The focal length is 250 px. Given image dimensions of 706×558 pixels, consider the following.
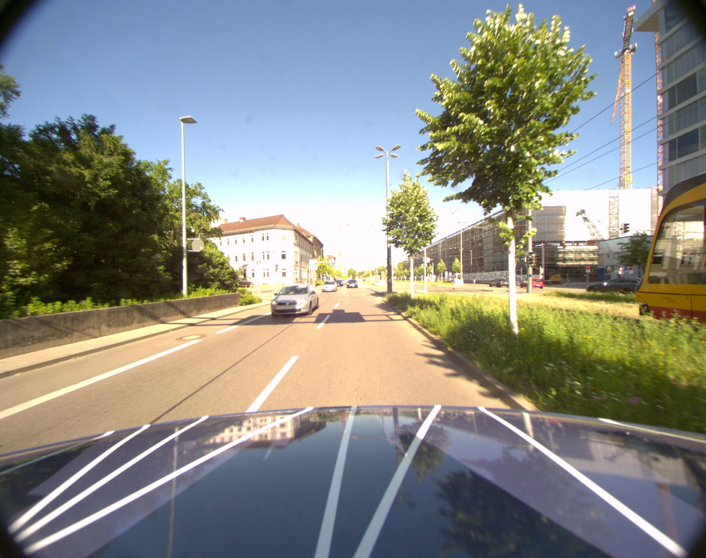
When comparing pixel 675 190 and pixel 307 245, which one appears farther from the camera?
pixel 307 245

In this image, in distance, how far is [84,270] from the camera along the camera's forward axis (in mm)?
8742

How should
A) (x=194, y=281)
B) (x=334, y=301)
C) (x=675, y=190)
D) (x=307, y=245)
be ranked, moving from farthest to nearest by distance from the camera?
(x=307, y=245), (x=334, y=301), (x=194, y=281), (x=675, y=190)

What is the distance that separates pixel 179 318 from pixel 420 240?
12263mm

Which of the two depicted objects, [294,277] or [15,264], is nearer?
[15,264]

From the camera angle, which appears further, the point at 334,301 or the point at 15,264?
the point at 334,301

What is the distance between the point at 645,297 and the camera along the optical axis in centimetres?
553

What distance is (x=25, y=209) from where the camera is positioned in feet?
21.2

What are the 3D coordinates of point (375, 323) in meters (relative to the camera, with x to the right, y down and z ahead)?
(0.77, 1.57, 9.27)

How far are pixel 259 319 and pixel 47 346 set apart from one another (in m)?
6.28

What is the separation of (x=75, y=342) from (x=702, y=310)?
45.1ft

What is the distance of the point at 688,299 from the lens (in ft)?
15.5

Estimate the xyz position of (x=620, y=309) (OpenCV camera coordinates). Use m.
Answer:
(6.60, 0.69, 6.14)

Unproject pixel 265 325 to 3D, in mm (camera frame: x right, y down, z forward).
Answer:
(-3491, 1706, 9713)

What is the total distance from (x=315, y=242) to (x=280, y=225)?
28.2m

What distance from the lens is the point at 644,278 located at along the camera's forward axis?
217 inches

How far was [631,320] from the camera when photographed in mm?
5892

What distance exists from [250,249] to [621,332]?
56.1 metres

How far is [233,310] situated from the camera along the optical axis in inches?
556

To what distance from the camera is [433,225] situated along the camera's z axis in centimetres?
1417

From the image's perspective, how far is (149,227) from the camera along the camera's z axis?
34.0 ft

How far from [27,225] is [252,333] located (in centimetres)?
652

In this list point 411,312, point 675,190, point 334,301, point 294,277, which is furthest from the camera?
point 294,277
